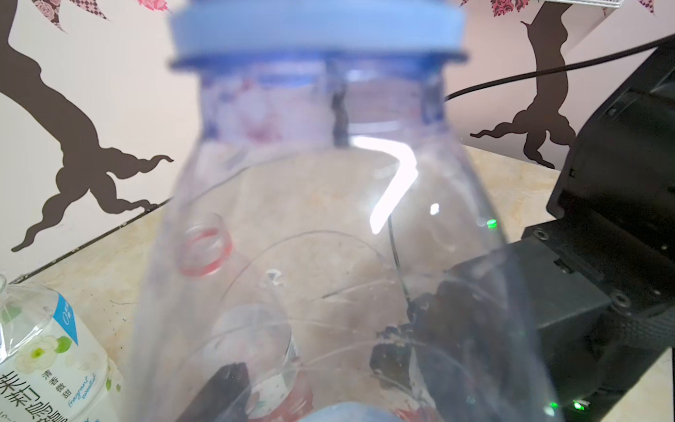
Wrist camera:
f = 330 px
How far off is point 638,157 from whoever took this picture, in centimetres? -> Point 638,157 lies at roughly 12.4 centimetres from the camera.
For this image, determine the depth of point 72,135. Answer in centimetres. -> Point 72,135 lies at roughly 50.2 centimetres from the camera.
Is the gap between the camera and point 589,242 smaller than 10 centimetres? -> no
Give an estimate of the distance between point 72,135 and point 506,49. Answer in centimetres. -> A straight line from point 72,135 to point 506,49 would be 77.8 centimetres long.
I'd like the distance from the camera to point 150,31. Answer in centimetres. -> Along the camera's viewing axis, point 150,31 is 53.5 centimetres out.
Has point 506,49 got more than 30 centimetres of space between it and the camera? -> yes
